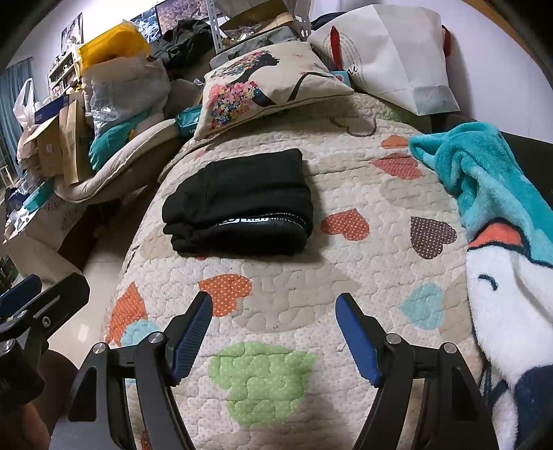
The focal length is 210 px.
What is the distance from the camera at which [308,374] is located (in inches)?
6.06

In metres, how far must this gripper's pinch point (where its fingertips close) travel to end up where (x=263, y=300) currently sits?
0.090

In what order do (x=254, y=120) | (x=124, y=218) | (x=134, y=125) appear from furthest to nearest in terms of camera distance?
1. (x=124, y=218)
2. (x=134, y=125)
3. (x=254, y=120)

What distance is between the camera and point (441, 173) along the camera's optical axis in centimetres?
25.2

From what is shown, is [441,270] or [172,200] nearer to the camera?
[441,270]

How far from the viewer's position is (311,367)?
158 millimetres

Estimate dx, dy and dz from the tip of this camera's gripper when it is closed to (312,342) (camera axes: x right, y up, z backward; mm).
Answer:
(34, -58, -45)

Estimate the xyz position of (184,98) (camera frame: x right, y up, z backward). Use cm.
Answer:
(-37.6, 58.5, -69.8)

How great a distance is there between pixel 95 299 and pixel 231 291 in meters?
0.920

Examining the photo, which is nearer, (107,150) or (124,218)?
(107,150)

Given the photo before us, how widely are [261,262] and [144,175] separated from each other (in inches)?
20.58

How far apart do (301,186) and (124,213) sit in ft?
4.230

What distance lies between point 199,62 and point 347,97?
0.783m

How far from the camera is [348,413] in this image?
121mm

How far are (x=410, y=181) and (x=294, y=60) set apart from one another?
40.7 centimetres

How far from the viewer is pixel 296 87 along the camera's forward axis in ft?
1.223

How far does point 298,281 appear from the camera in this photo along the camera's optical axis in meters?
0.223

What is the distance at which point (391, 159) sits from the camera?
1.118ft

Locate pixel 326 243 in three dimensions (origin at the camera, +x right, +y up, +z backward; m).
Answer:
(0.065, -0.007, -0.254)

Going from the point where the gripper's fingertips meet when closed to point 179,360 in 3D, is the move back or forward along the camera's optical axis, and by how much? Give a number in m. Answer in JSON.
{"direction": "back", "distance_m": 0.064}

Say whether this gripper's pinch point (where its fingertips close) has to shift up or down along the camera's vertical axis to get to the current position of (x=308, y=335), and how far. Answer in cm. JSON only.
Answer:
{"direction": "down", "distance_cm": 5.3}

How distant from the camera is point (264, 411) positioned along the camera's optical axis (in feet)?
0.438

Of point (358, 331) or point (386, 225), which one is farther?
point (386, 225)

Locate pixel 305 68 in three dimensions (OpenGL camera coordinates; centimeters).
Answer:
(7.4, 39.2, -37.6)

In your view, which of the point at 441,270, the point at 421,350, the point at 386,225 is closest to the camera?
the point at 421,350

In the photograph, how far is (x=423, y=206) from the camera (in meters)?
0.257

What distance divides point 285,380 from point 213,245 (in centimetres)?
17.4
